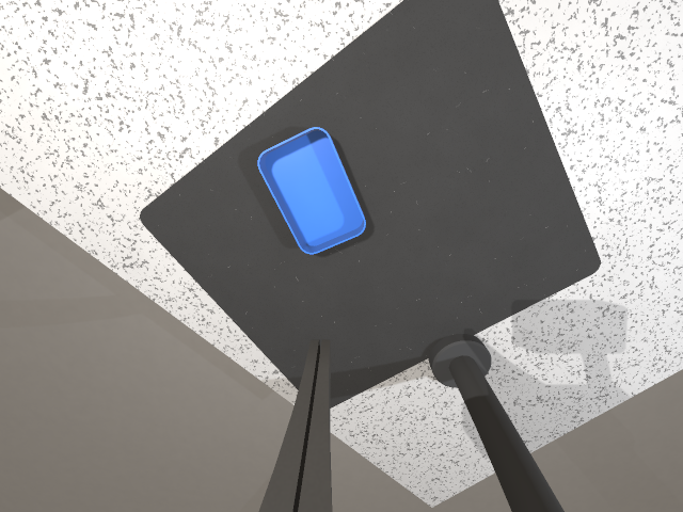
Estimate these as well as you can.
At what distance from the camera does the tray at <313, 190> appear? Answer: Relative to the camera, the tray at <313, 190> sits at a depth of 37 centimetres.
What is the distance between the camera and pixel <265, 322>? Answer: The z-distance from the camera to pixel <265, 322> is 44 centimetres.
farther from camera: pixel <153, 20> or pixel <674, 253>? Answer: Depth comparison of pixel <153, 20> and pixel <674, 253>: the farther is pixel <674, 253>.
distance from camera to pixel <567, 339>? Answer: Relative to the camera, pixel <567, 339> sits at a depth of 45 centimetres.
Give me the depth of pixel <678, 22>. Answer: The distance from the camera to pixel <678, 22> is 31 centimetres.
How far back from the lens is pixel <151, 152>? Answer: From the viewpoint of this photo, pixel <151, 152> is 36 centimetres away.
